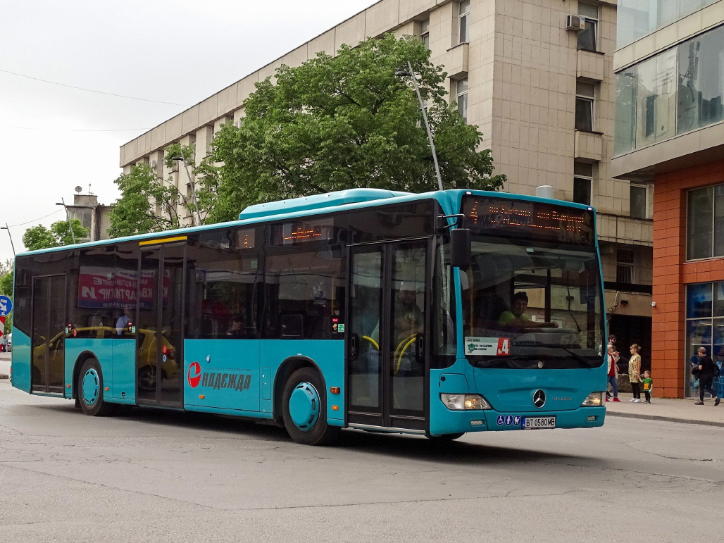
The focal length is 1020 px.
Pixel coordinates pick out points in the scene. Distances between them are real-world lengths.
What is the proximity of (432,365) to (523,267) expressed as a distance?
1558mm

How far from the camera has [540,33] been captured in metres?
41.8

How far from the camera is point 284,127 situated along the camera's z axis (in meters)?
33.7

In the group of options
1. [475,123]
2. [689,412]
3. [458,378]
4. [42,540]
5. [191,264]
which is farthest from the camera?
[475,123]

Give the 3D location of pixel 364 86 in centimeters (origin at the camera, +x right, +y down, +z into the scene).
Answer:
(8, -625, 3451)

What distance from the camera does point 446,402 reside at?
11096 mm

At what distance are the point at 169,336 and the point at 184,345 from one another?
1.57 feet

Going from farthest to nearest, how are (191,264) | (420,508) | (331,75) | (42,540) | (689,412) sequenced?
1. (331,75)
2. (689,412)
3. (191,264)
4. (420,508)
5. (42,540)

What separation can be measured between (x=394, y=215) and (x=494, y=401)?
248 centimetres

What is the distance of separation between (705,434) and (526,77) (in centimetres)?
2541

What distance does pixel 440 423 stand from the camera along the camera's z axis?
11110 millimetres

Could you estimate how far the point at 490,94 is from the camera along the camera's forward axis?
40218mm

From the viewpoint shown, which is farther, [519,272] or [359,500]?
[519,272]

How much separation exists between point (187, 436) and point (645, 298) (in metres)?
33.1

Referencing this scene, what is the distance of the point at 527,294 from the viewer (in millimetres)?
11581

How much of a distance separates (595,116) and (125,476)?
37342 mm

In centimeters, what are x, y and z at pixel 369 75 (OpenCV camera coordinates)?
(25, -654, 3417)

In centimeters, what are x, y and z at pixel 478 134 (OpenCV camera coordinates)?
(432, -507, 3802)

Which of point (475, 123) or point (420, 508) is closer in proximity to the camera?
point (420, 508)

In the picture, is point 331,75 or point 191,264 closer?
point 191,264

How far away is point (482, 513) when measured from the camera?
791 centimetres

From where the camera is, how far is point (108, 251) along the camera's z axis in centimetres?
1751

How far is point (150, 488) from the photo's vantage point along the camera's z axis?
28.9ft
